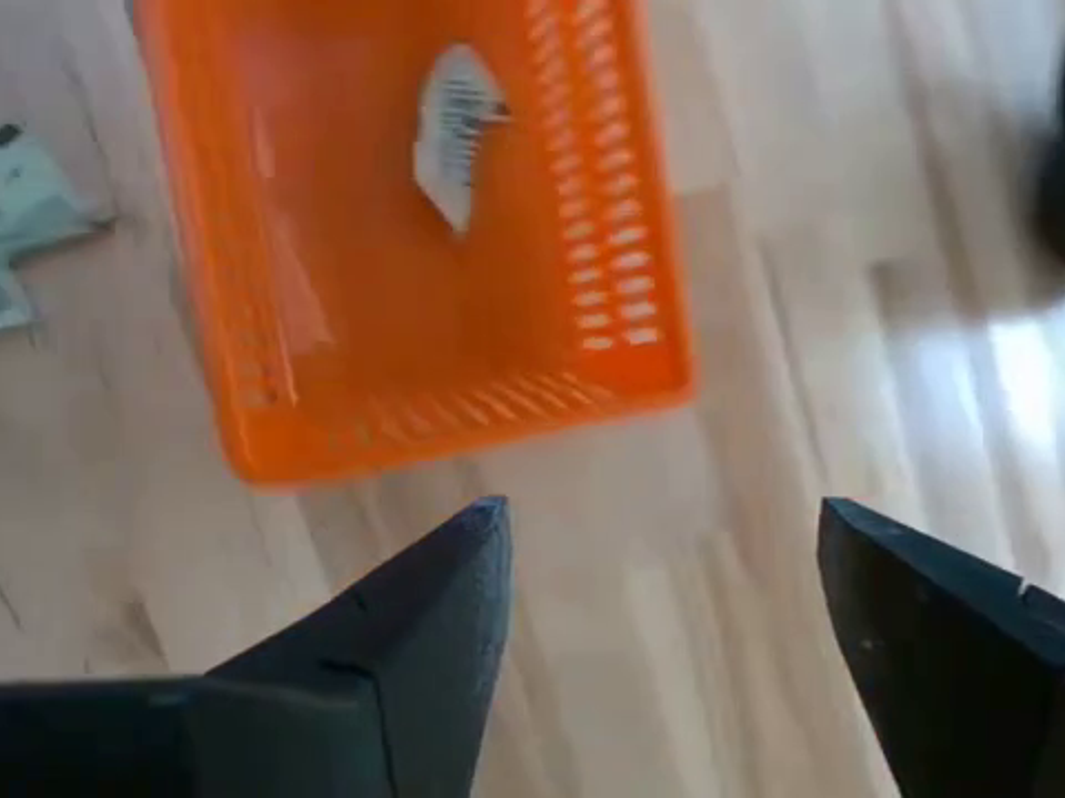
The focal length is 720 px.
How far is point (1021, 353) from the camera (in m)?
0.312
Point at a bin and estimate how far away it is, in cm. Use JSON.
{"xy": [407, 222], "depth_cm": 21.2}
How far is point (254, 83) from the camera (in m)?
0.197
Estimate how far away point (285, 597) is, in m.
0.201
